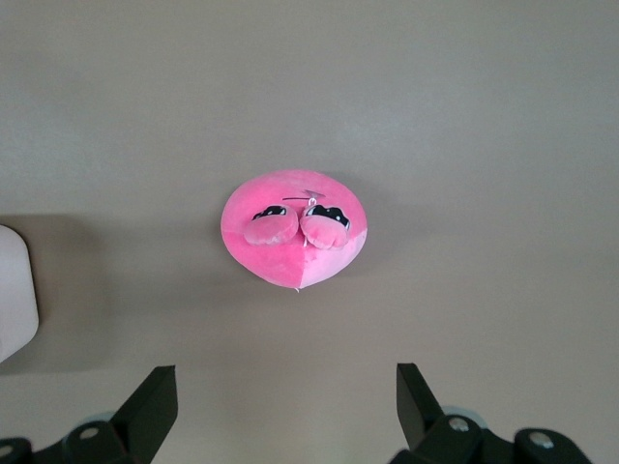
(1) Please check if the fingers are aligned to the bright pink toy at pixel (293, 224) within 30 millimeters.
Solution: No.
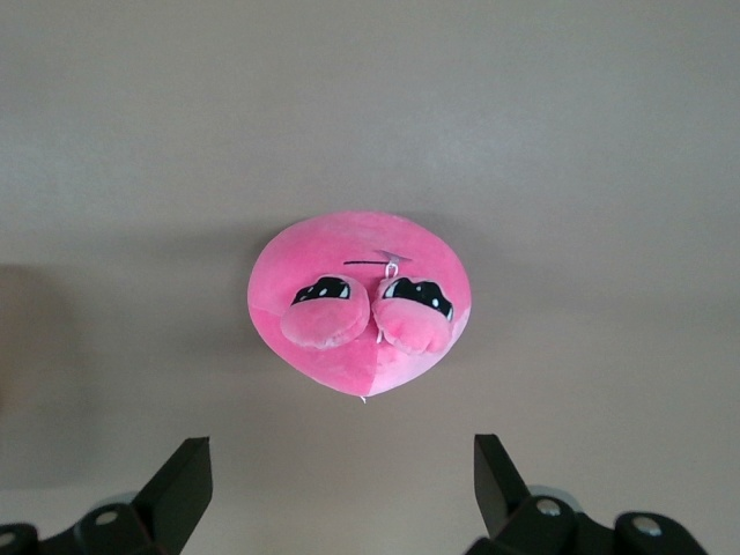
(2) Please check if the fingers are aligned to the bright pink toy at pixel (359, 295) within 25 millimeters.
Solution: No.
